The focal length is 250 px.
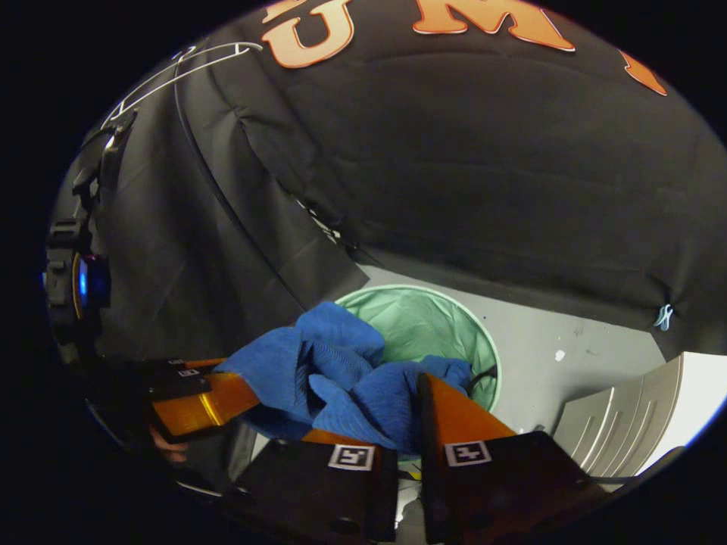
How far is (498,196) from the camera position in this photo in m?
0.596

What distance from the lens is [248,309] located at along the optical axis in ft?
3.363

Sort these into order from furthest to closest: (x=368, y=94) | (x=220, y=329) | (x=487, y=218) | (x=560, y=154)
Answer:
(x=220, y=329), (x=487, y=218), (x=368, y=94), (x=560, y=154)

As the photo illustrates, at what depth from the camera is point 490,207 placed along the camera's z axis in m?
0.643

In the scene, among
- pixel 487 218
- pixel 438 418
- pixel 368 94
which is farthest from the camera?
pixel 487 218

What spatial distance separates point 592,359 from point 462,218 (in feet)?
2.496

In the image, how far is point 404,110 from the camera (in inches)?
19.20

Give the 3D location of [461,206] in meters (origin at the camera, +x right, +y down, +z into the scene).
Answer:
(0.300, -0.238, 0.691)

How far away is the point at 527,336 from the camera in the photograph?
2.401ft

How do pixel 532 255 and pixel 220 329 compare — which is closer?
pixel 532 255

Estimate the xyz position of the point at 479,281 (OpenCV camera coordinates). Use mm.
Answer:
(500, 45, 967)

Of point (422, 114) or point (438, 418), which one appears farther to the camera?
point (422, 114)

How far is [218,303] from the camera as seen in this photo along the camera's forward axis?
0.921m

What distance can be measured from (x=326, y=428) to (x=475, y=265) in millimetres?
948

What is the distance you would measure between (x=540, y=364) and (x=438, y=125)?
0.911 m

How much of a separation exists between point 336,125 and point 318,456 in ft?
2.567

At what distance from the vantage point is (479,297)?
96.3 cm

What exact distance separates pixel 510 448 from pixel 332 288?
1.204 m

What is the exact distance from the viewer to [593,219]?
464 millimetres

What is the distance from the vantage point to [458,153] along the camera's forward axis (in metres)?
0.539

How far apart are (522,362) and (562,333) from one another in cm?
21.0

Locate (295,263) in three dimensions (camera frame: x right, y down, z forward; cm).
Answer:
(-30.8, -4.9, 107.6)

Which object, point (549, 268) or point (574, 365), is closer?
point (574, 365)
